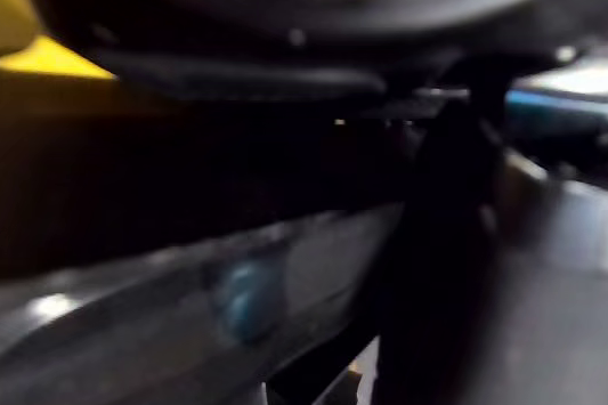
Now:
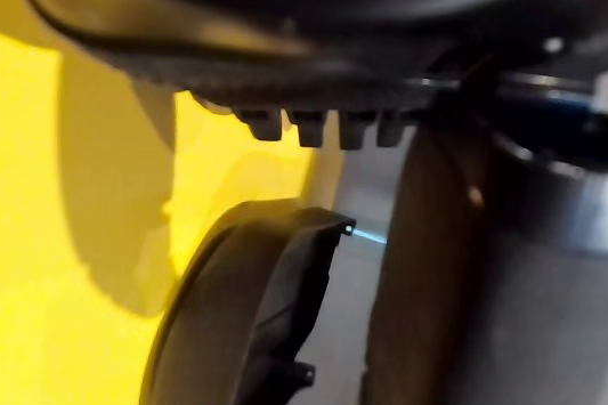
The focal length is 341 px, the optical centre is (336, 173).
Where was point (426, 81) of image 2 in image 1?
on the gripper
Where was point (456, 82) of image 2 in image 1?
on the gripper
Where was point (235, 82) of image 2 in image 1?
on the gripper
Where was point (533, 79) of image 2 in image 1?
moved
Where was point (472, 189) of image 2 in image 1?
on the gripper
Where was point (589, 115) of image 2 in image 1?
on the gripper
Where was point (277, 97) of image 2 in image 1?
on the gripper
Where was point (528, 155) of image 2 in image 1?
on the gripper
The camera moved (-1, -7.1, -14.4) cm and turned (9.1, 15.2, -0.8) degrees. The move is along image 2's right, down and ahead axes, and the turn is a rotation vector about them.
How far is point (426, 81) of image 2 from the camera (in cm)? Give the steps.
In image 1: it moves with the camera, so can't triangulate
Depth ≈ 5.4 cm
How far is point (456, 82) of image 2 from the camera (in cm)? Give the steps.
In image 1: it moves with the camera, so can't triangulate
Depth ≈ 5.6 cm
